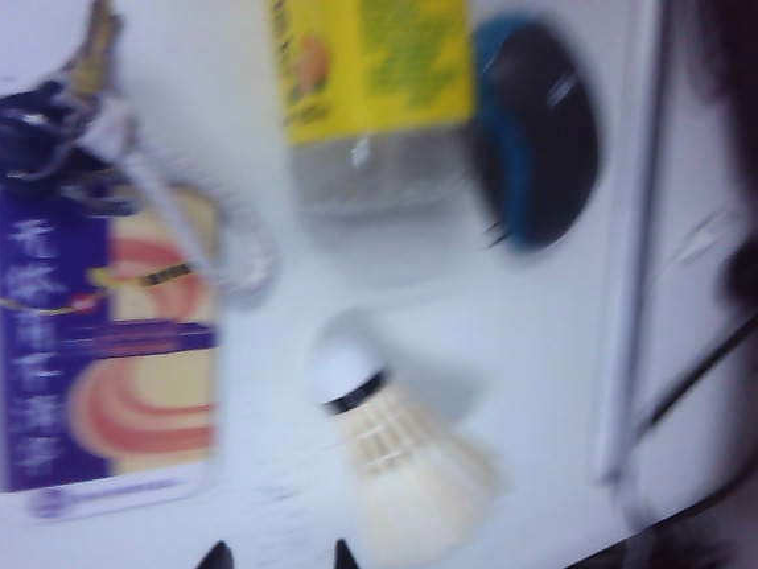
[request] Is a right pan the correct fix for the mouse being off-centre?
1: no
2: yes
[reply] 2: yes
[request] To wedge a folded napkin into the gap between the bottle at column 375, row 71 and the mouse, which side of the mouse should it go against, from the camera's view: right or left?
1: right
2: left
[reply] 2: left
